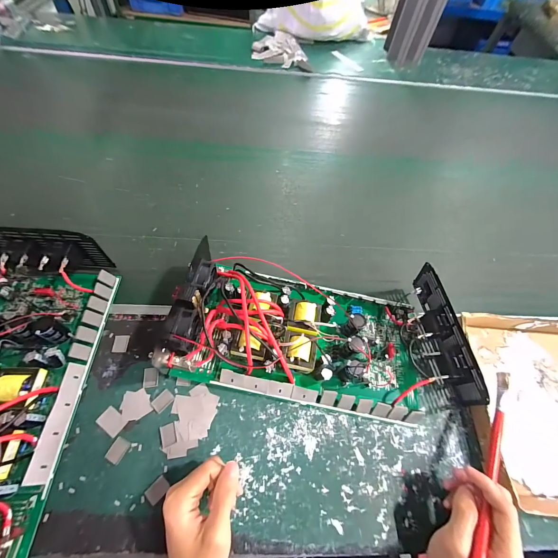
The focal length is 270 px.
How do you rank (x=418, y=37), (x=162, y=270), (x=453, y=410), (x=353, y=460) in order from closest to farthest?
1. (x=353, y=460)
2. (x=453, y=410)
3. (x=162, y=270)
4. (x=418, y=37)

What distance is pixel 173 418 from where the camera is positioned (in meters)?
0.34

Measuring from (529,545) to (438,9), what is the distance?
126.8 centimetres

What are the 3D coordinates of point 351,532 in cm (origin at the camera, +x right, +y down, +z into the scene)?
(8.1, 28.1, 30.4)

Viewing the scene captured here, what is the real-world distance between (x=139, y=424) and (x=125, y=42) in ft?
3.77

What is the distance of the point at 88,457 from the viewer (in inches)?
12.62

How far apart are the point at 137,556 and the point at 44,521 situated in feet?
0.35

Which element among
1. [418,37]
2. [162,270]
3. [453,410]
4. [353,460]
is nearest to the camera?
[353,460]

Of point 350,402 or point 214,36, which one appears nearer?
point 350,402

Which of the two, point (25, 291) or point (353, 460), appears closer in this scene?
point (353, 460)

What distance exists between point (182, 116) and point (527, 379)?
87.3 cm

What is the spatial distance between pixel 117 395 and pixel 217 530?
0.20 meters

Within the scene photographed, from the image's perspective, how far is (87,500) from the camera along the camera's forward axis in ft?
0.99

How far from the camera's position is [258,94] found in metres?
0.79

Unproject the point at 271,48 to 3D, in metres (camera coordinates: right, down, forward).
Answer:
(-0.024, -0.741, 0.881)

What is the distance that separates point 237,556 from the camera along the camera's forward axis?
0.29 metres

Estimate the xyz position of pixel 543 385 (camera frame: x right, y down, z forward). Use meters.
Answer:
(0.386, 0.156, 0.400)

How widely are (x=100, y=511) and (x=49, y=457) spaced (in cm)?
8.3

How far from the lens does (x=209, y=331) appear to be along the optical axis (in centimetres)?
35.3

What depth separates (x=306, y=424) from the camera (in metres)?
0.35

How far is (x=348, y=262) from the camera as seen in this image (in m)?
0.54

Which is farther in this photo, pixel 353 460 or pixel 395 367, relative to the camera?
pixel 395 367

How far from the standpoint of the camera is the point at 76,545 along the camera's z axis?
28.6 centimetres
